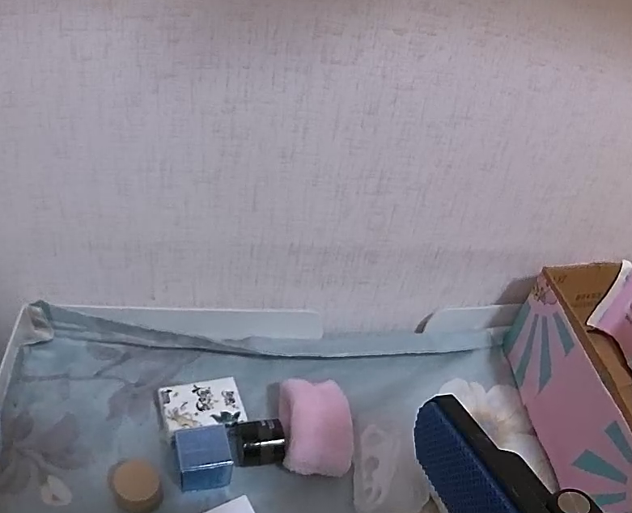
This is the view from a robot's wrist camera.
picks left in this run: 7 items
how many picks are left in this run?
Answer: 7 items
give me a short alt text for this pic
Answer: Small items in a cloth-lined box by a wall
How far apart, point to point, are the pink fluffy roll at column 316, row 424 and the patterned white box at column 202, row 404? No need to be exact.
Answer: Approximately 0.09 m.
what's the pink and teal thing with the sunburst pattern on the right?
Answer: an open cardboard box
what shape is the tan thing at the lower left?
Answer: round, like a short cylinder
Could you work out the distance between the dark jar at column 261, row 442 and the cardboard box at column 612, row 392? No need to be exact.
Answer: Approximately 0.28 m.
